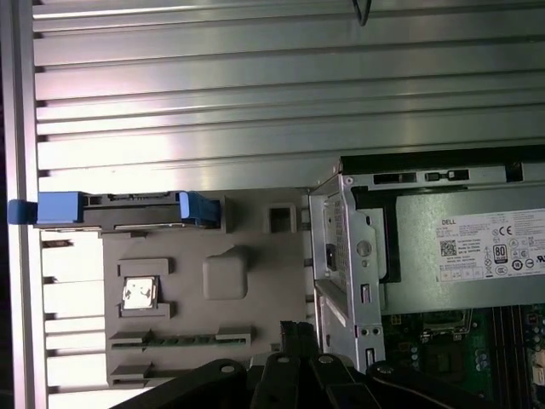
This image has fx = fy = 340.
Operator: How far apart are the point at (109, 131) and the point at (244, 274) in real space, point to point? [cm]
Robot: around 26.1 cm
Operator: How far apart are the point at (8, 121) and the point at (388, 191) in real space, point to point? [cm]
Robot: around 41.5 cm
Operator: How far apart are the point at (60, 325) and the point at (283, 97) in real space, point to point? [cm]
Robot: around 35.7 cm
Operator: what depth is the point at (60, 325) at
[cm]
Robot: around 36.9 cm
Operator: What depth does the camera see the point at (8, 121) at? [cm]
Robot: around 37.5 cm
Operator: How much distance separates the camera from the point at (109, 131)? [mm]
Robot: around 380 mm
